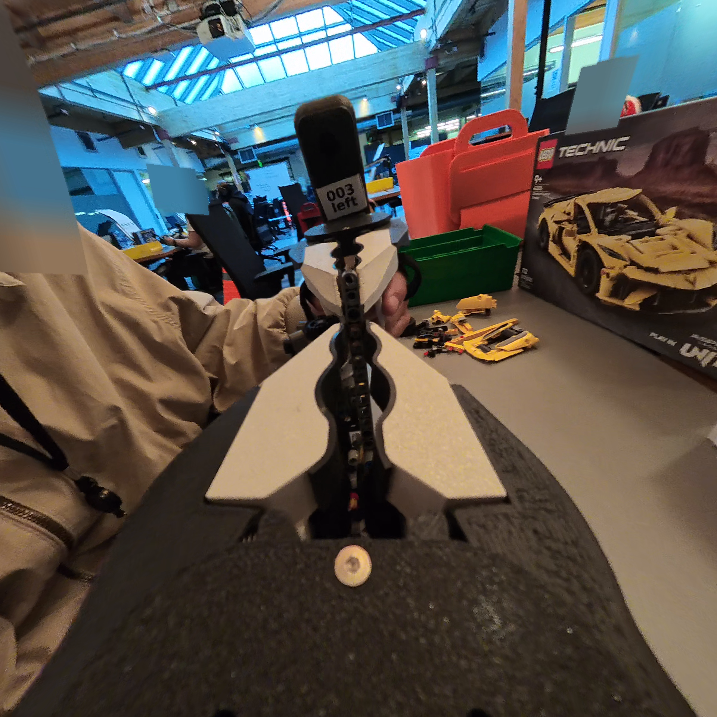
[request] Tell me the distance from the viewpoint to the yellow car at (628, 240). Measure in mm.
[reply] 388 mm
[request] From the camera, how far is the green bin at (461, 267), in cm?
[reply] 61.0 cm
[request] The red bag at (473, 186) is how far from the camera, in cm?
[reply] 72.5 cm
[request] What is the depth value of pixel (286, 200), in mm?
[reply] 3200 mm
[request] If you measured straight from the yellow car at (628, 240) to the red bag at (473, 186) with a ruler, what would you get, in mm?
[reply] 433 mm
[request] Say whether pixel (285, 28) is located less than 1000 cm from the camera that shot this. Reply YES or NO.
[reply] YES
